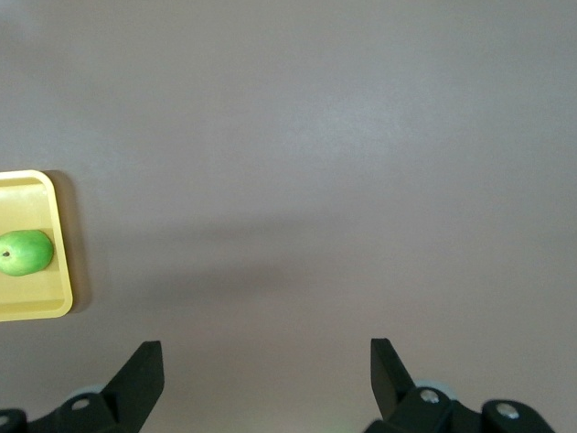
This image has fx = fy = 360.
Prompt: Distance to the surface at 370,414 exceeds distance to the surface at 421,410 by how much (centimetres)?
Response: 56.9 cm, approximately.

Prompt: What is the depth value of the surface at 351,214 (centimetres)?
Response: It's roughly 61.3 cm from the lens.

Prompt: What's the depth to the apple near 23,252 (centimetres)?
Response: About 57.7 cm.

